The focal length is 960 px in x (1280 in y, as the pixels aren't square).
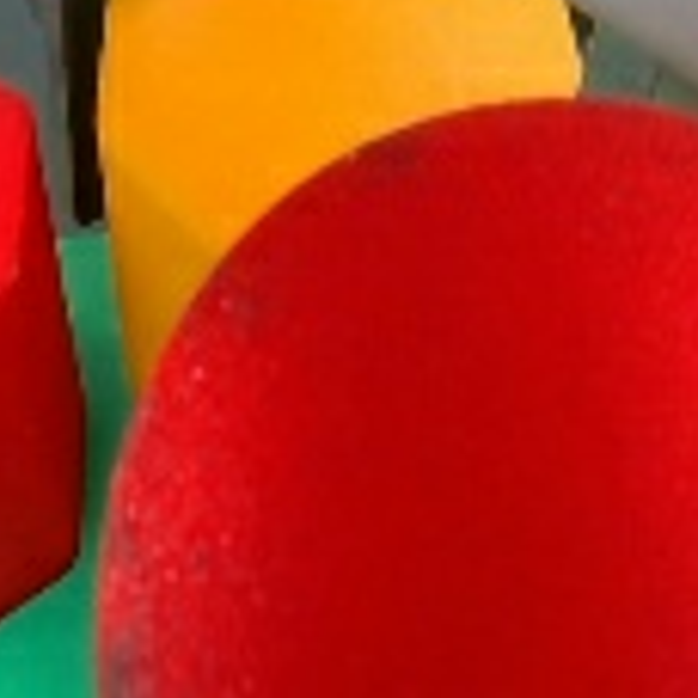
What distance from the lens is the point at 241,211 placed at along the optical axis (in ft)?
0.393

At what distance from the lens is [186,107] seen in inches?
5.10

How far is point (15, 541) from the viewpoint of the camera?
134 mm

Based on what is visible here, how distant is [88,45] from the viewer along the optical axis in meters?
0.151

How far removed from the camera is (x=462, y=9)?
14.3cm

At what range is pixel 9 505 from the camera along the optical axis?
0.426 ft

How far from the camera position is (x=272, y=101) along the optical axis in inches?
5.13

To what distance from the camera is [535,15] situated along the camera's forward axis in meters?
0.143
